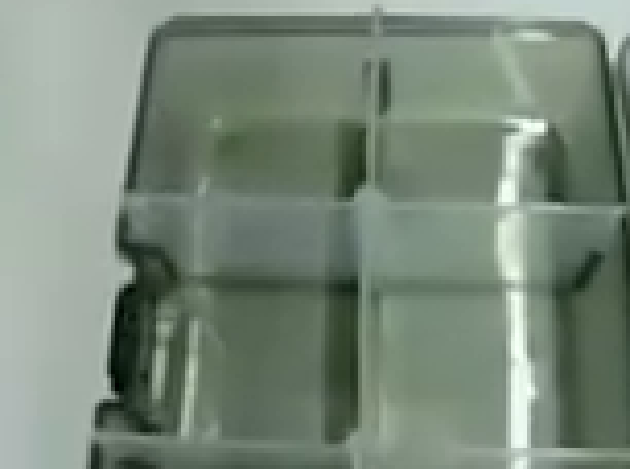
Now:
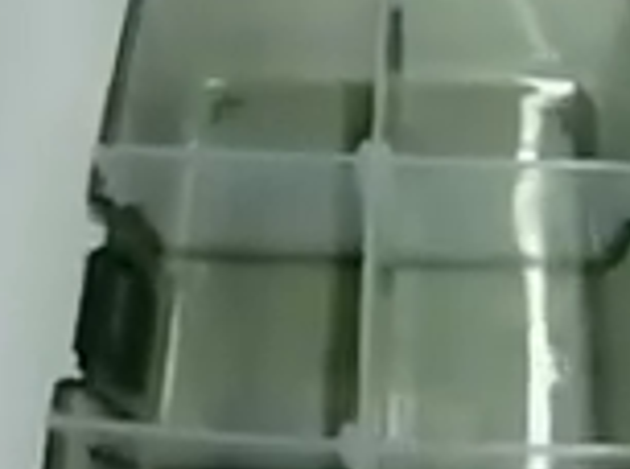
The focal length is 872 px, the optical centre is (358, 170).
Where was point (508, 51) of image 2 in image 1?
[490, 92]
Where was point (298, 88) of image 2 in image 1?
[294, 125]
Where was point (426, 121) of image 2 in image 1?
[413, 158]
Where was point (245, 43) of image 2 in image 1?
[245, 85]
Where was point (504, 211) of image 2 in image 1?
[486, 244]
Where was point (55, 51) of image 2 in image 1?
[69, 89]
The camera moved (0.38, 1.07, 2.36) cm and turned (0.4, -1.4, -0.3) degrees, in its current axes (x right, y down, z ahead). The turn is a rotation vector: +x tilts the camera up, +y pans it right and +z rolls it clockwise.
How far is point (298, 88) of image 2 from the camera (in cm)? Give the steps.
In image 1: (294, 125)
Lens distortion: small
Without the rotation = (294, 125) rotated by (-0.4, 1.4, 0.3) degrees = (316, 131)
Disparity in y = 131 - 88 = 43 px
Pixels from centre = 131 - 170 = -39 px
Depth = (focal length · move down - pixels from centre · move ahead) / disparity = (872 · 1.07 - (-39) · 2.36) / 43 = (933.04 - (-92.04)) / 43 = 1025.08 / 43 = 23.8 cm
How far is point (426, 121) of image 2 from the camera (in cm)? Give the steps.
In image 1: (413, 158)
Lens distortion: small
Without the rotation = (413, 158) rotated by (-0.4, 1.4, 0.3) degrees = (434, 164)
Disparity in y = 164 - 121 = 43 px
Pixels from centre = 164 - 170 = -6 px
Depth = (focal length · move down - pixels from centre · move ahead) / disparity = (872 · 1.07 - (-6) · 2.36) / 43 = (933.04 - (-14.16)) / 43 = 947.2 / 43 = 22.0 cm
